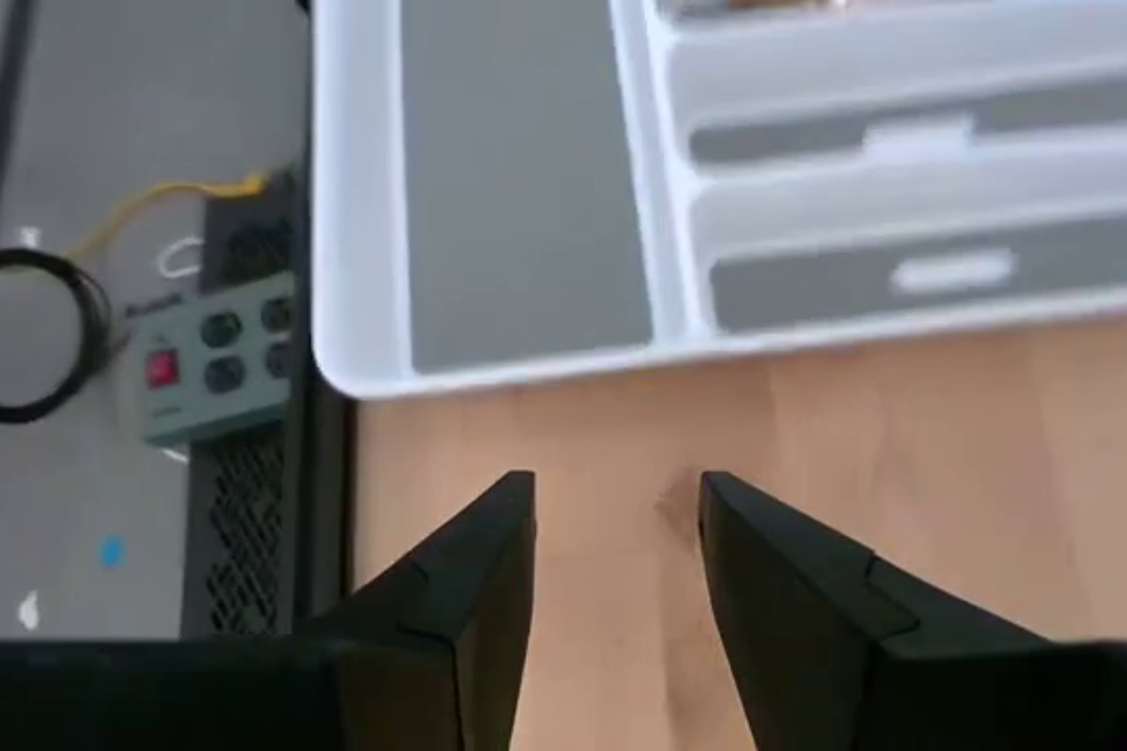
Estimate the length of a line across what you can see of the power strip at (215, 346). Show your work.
Physical span ≈ 11.5 cm
Edges: (201, 296), (239, 428)
Span in pixels = sqrt((239 - 201)^2 + (428 - 296)^2) = 137 px
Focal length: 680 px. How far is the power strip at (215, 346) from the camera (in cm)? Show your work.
Distance from the camera = focal length * physical span / span in pixels = 680 * 11.5 / 137 = 57.1 cm
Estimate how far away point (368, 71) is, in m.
0.28
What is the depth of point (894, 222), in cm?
25.4
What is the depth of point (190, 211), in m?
1.29
